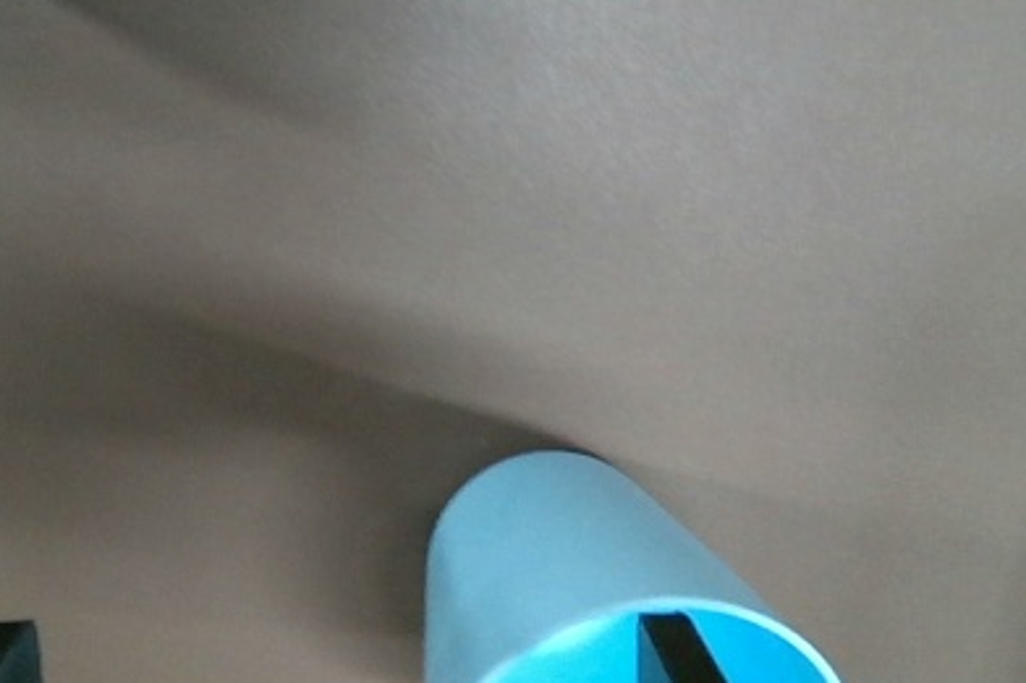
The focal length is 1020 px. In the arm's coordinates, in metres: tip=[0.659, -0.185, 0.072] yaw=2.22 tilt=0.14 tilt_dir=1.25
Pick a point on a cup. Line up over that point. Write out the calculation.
Cup: at (550, 556)
Going straight down, the gripper lands at: (332, 429)
Error right in the picture: about 0.039 m
Error up in the picture: about -0.002 m
Picture right, in the arm's axes = (cos(yaw), sin(yaw)) = (cos(2.22), sin(2.22)) = (-0.605, 0.797)
Picture up, in the arm's axes = (-sin(yaw), cos(yaw)) = (-0.797, -0.605)
Move = error right * picture right + error up * picture up = 0.039 * (-0.605, 0.797) + (-0.002) * (-0.797, -0.605) = (-0.022, 0.032) m
Goal = tip + move = (0.659, -0.185) + (-0.022, 0.032) = (0.637, -0.153) m
Distance to move = sqrt((-0.022)^2 + 0.032^2) = 0.039 m
Already lined up (within 0.02 m)? 0.039 >= 0.02, so no
